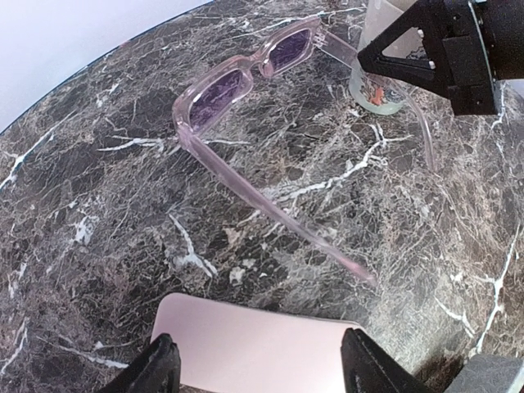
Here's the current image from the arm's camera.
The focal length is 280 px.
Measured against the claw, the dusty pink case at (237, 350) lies left.
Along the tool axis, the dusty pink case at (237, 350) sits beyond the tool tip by 5.8 cm.
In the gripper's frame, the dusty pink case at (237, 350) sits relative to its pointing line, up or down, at 8.6 cm down.
